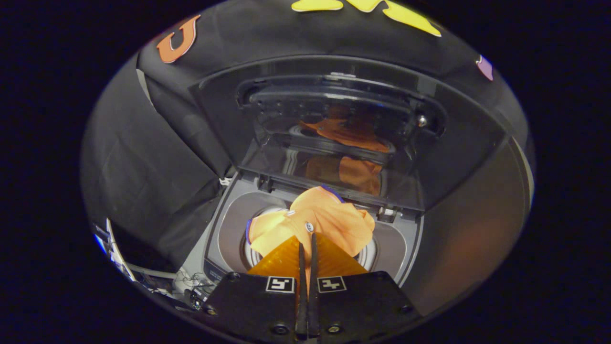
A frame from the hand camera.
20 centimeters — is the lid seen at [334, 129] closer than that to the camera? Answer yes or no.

yes

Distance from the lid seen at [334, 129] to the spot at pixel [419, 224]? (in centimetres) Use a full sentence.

The 3D distance between the spot at pixel [419, 224] and the lid seen at [334, 129] comes to 22.9 centimeters.

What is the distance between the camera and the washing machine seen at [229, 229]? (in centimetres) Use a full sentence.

Measured from the camera, the washing machine seen at [229, 229] is 24.9 centimeters away.

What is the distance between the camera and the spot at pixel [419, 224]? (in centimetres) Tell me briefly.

The depth of the spot at pixel [419, 224] is 19.8 centimeters.

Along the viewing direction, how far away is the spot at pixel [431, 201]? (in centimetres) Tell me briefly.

The depth of the spot at pixel [431, 201] is 17.2 centimeters.

